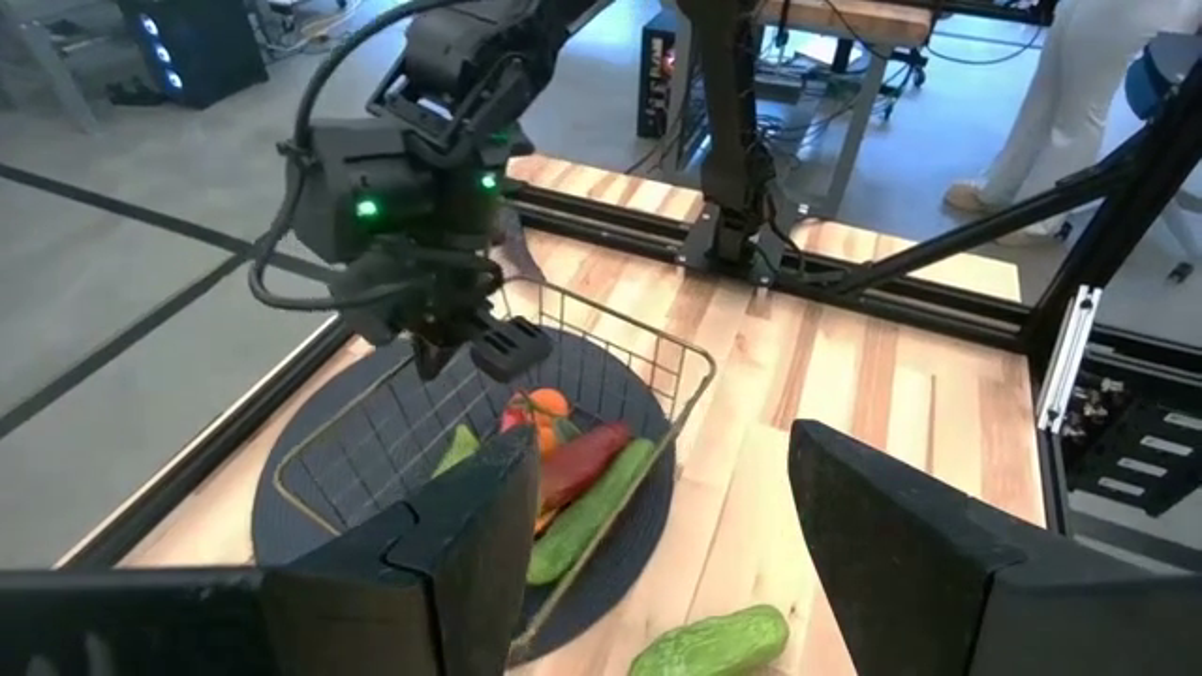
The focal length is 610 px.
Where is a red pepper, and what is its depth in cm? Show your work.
Location: (573, 468)
Edge pixels: (564, 444), (594, 482)
Size in pixels = sqrt((594 - 564)^2 + (482 - 444)^2) = 48 px
Actual size ≈ 4.3 cm
Distance from the camera = focal length * actual size / size in pixels = 610 * 4.3 / 48 = 54.6 cm
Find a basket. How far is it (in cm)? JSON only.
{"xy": [357, 468], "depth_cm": 56.9}
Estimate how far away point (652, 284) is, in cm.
77.8
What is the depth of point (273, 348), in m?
1.841
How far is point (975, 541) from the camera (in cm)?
6.3
